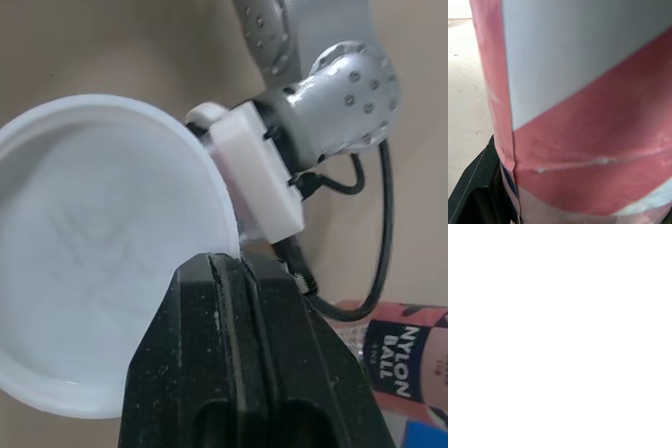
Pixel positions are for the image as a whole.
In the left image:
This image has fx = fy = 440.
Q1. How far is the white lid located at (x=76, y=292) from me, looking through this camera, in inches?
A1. 4.3in

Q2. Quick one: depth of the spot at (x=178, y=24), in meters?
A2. 0.268m

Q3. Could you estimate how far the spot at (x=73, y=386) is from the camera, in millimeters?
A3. 99mm

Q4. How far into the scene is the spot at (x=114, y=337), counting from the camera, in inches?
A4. 4.2in

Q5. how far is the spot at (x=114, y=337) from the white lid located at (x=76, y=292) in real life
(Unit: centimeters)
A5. 1.5cm

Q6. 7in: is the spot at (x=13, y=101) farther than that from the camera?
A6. yes

